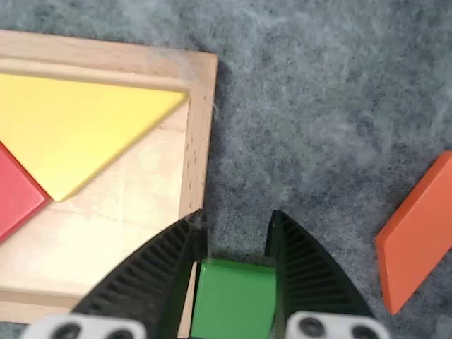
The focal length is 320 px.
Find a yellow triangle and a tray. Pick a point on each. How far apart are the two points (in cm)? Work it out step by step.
Yellow triangle: pixel (78, 120), depth ≈ 12.9 cm
Tray: pixel (201, 127), depth ≈ 13.0 cm
Offset across the image ≈ 4.9 cm
Depth offset = 13.0 - 12.9 = 0.1 cm
Distance = √(offset across the image² + depth offset²) = √(4.9² + 0.1²) = 4.9 cm
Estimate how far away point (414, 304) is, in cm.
14.9
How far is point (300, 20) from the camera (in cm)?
13.1
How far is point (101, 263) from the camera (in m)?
0.15
